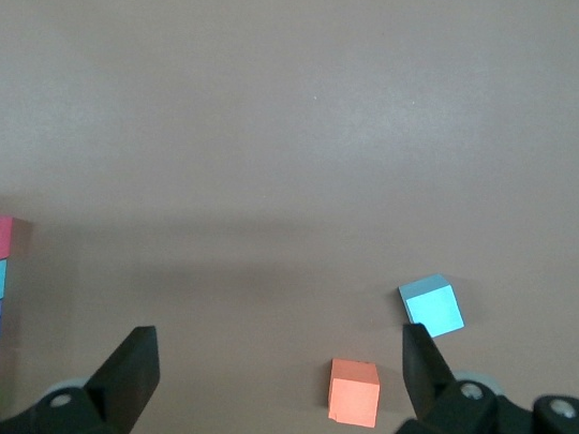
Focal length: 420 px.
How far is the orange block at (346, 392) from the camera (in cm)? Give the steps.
True span ≈ 6.6 cm
Opposite edges: (328, 390), (378, 396)
Span in pixels = sqrt((378 - 328)^2 + (396 - 390)^2) = 50 px
Depth = focal length * true span / span in pixels = 420 * 6.6 / 50 = 55.4 cm
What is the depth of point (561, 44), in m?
0.569
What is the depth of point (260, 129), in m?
0.589
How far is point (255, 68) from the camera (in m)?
0.585
